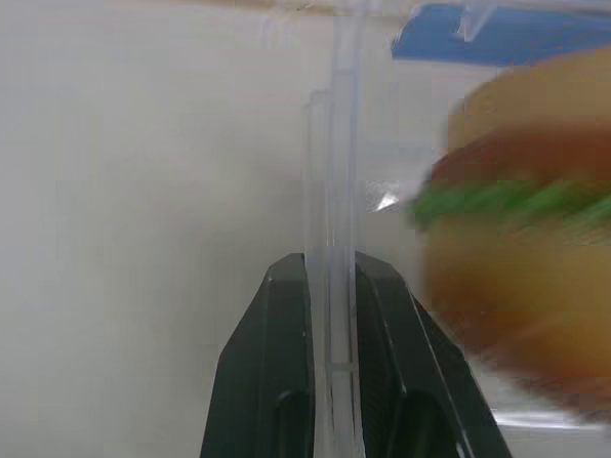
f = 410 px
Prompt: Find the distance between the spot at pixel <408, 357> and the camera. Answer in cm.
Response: 6.2 centimeters

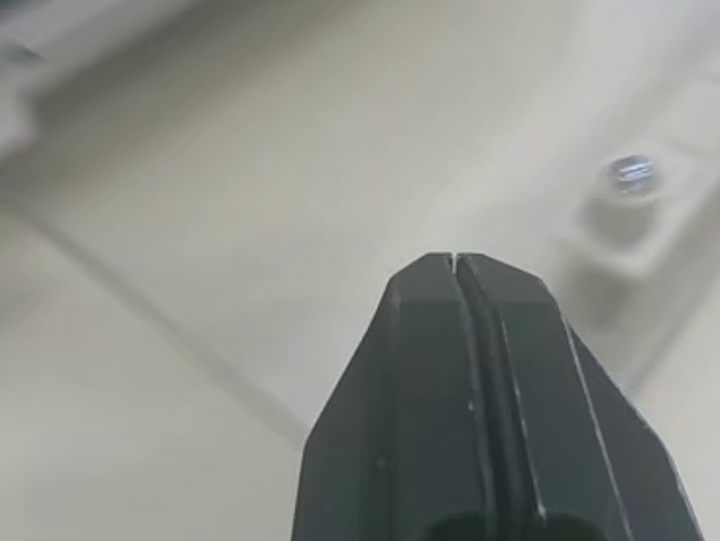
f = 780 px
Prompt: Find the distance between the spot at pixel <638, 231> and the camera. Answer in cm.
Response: 14.5 centimeters

